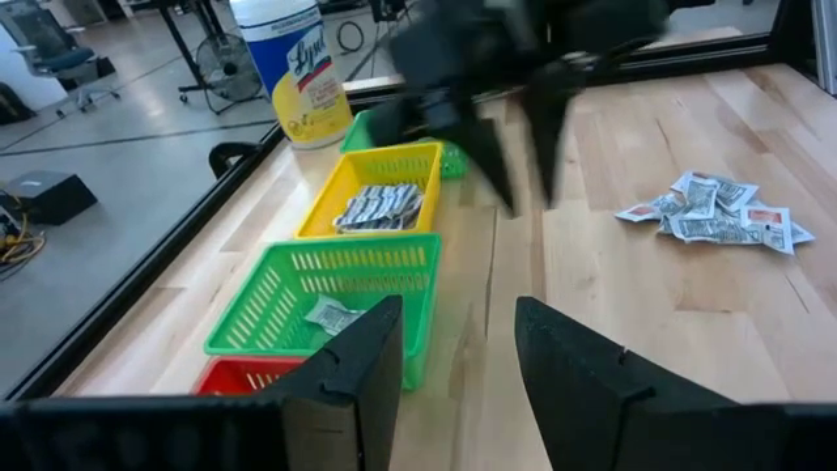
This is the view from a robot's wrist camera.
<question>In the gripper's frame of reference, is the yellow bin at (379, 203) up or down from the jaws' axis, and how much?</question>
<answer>For the arm to point straight at the yellow bin at (379, 203), its up/down shift in the tool frame is 0.057 metres down.</answer>
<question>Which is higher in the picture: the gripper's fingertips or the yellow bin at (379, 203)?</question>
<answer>In the picture, the yellow bin at (379, 203) appears higher than the gripper's fingertips.</answer>
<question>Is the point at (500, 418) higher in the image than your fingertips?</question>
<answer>No.</answer>
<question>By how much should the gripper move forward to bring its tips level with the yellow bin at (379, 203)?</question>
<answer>The axial distance from the jaws to the yellow bin at (379, 203) is 0.320 metres.</answer>
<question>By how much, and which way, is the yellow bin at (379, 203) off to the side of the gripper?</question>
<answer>The left/right gap between the gripper fingers and the yellow bin at (379, 203) measures 0.054 metres left.</answer>
